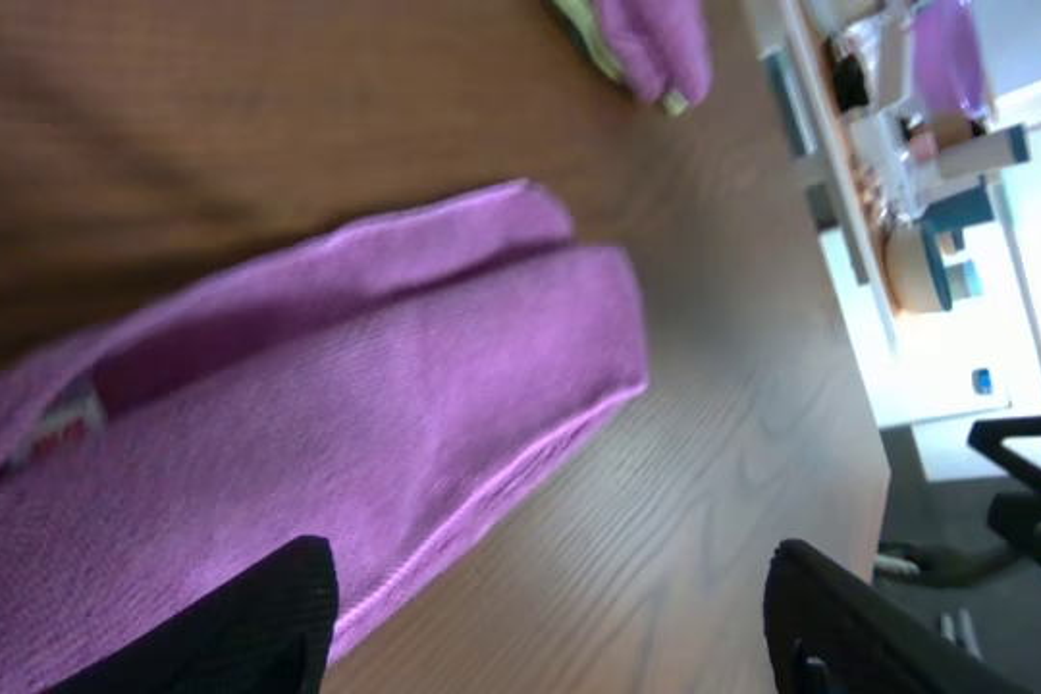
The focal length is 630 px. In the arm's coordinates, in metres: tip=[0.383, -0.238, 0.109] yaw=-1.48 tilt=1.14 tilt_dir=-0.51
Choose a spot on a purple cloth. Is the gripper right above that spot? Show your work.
Purple cloth: at (652, 29)
Spot straight below the gripper: (189, 582)
Error right in the image ≈ 0.185 m
Error up in the image ≈ 0.330 m
Image right, in the arm's axes = (cos(yaw), sin(yaw)) = (cos(-1.48), sin(-1.48)) = (0.091, -0.996)
Image up, in the arm's axes = (-sin(yaw), cos(yaw)) = (0.996, 0.091)
Move = error right · image right + error up · image up = 0.185 · (0.091, -0.996) + 0.330 · (0.996, 0.091) = (0.346, -0.154) m
Goal = tip + move = (0.383, -0.238) + (0.346, -0.154) = (0.729, -0.392) m
Length of the move = √(0.346² + (-0.154)²) = 0.379 m
Lined up (within 0.02 m)? 0.379 ≥ 0.02, so no
